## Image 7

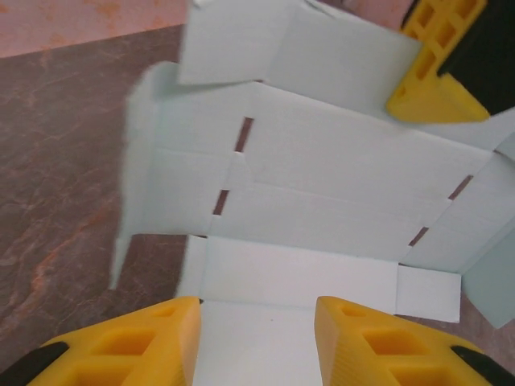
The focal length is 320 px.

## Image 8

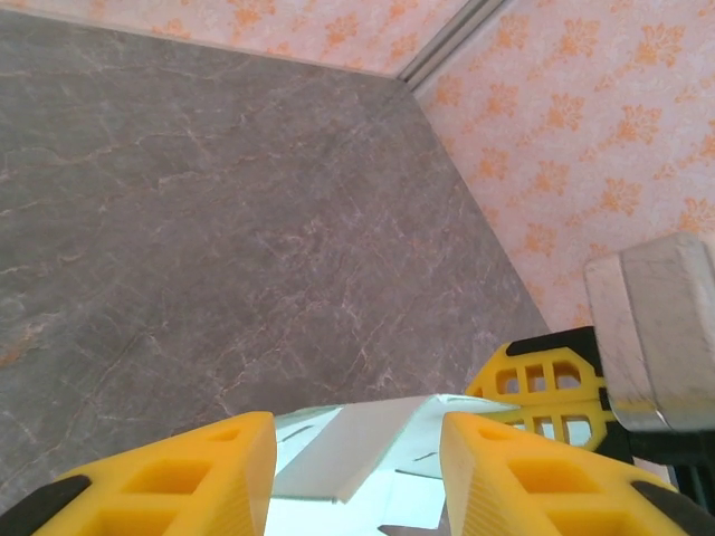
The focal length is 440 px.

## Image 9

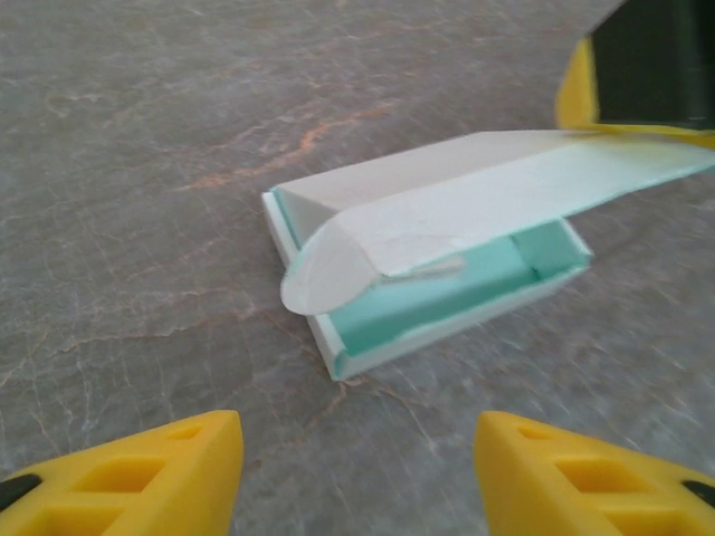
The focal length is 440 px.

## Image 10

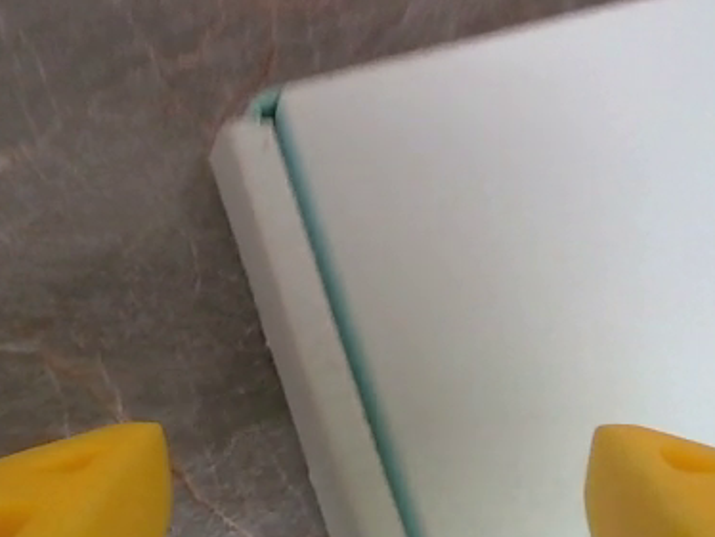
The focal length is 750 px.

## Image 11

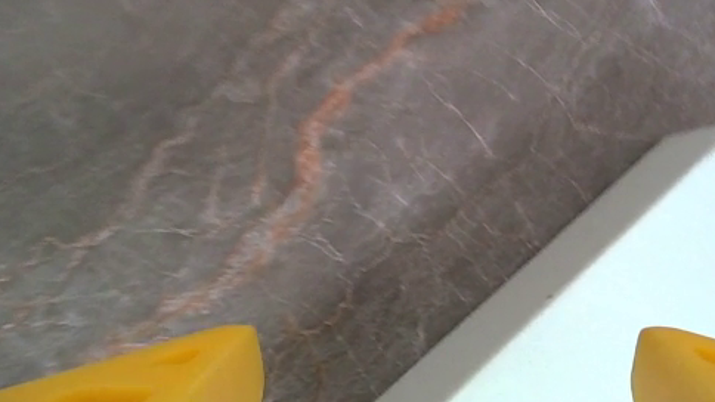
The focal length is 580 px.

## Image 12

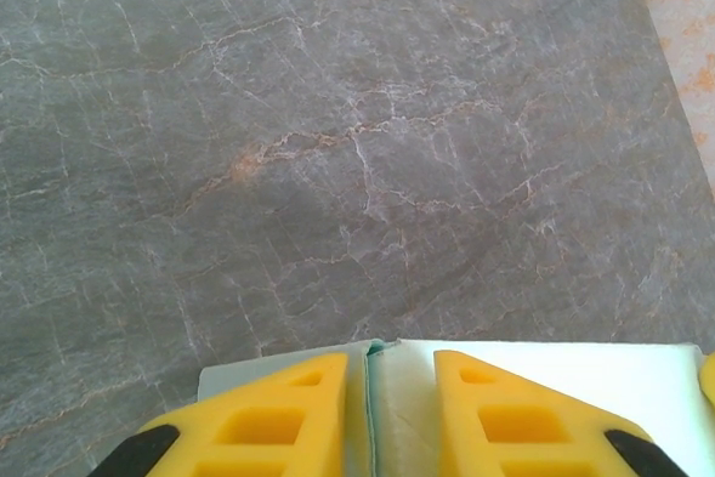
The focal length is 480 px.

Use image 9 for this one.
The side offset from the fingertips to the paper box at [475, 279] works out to 72 mm to the right.
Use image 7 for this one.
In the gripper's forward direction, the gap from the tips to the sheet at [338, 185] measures 97 mm.
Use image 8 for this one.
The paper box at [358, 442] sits 29 mm from the gripper's fingertips.
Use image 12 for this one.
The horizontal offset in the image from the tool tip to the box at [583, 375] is 54 mm to the right.
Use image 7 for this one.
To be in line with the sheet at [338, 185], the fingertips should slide 46 mm to the right.
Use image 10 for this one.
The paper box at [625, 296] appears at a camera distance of 127 mm.
